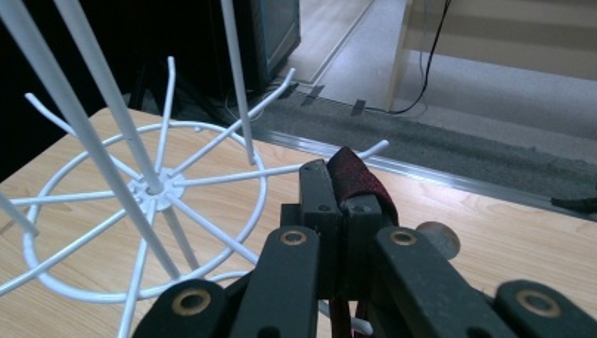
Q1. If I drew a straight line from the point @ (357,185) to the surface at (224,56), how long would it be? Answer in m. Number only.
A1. 1.66

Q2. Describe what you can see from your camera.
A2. My dark gripper reaches up from the bottom of the view, holding a dark red piece of material over a light wood-look surface. To the left stands a white rack with arms spreading out from its centre and a ring around them. Behind the surface there is a strip of dark grey carpet, with a paler floor and a wooden panel beyond it.

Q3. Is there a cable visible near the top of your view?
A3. Yes, a thin dark cable hangs down near the top right of the view.

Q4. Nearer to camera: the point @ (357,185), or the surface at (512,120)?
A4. point @ (357,185)

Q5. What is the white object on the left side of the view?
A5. It is a white rack or stand with arms radiating from a central hub and a round ring joining them.

